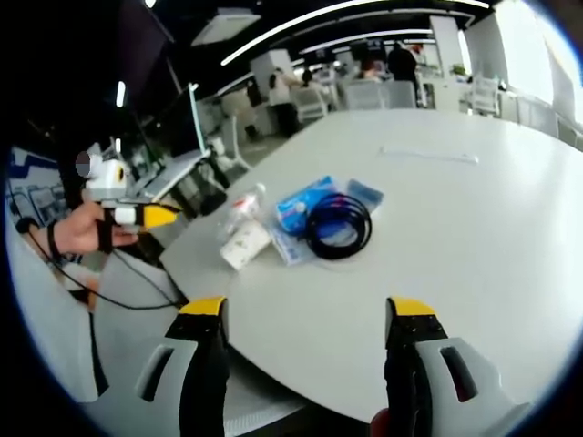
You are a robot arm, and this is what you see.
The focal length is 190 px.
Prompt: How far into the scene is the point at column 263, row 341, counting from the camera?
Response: 8.3 in

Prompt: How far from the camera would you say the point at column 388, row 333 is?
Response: 3.1 in

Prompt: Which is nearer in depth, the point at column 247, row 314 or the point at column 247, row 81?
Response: the point at column 247, row 314

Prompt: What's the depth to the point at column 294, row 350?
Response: 7.6 in

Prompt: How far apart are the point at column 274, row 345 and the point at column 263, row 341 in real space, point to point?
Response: 0.7 in

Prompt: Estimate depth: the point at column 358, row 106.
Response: 39.9 in

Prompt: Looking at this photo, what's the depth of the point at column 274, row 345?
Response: 8.1 in

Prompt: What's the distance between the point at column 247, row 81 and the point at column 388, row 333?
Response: 199.4 in

